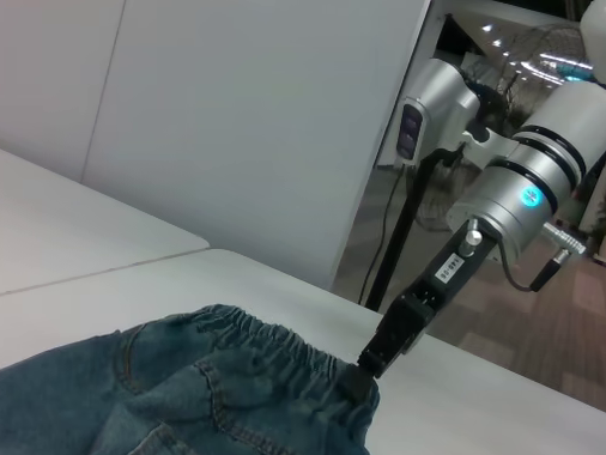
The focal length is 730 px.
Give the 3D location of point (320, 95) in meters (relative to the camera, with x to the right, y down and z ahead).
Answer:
(0.021, -0.161, 0.889)

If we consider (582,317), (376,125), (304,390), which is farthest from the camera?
(582,317)

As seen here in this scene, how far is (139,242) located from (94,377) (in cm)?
37.8

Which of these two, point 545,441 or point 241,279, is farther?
point 241,279

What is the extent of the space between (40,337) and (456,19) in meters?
5.902

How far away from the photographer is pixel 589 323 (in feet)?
14.195

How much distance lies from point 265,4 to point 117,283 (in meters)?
0.423

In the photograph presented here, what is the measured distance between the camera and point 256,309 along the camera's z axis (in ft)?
2.335

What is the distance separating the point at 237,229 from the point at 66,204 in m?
0.215

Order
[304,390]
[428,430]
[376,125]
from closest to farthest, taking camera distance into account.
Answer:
[304,390] < [428,430] < [376,125]

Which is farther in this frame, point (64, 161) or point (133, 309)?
point (64, 161)

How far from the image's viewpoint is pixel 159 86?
0.958 meters

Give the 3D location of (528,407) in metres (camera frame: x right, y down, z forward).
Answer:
(0.206, 0.165, 0.687)

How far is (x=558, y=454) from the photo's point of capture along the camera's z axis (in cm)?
60.5

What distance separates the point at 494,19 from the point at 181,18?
17.700 feet

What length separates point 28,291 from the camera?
58.1 cm

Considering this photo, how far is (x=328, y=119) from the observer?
889mm

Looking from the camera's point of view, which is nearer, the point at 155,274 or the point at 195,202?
the point at 155,274

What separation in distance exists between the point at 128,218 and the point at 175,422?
0.506 meters

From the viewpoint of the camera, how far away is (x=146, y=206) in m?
0.976

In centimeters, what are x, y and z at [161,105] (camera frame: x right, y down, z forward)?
(-18.8, -16.2, 95.9)

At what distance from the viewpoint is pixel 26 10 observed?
3.321 ft

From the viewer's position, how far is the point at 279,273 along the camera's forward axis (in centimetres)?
85.8
